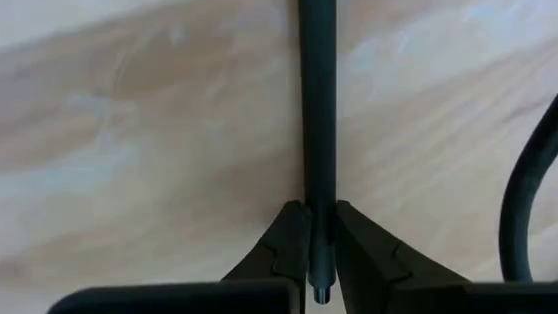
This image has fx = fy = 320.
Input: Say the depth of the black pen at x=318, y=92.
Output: 9.3cm
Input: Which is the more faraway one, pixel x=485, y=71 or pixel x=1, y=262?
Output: pixel x=485, y=71
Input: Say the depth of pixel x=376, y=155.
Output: 11.1cm
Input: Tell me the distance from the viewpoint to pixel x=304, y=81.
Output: 9.3cm
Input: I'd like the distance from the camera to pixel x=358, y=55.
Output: 9.7cm
